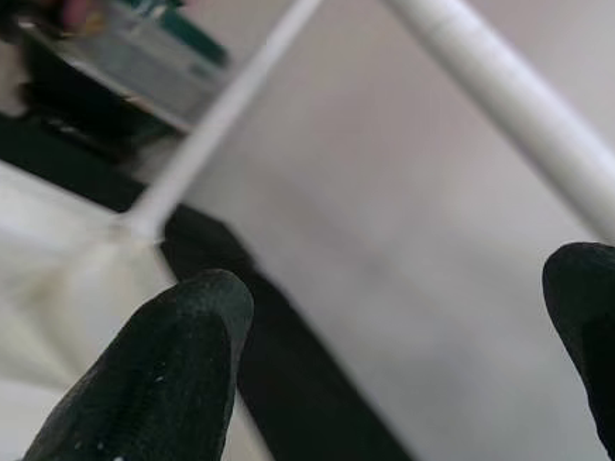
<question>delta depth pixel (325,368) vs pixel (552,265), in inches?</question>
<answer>roughly 29.9 inches</answer>
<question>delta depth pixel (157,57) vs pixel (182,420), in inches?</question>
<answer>roughly 41.3 inches</answer>
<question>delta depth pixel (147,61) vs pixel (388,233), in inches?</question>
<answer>roughly 9.5 inches</answer>
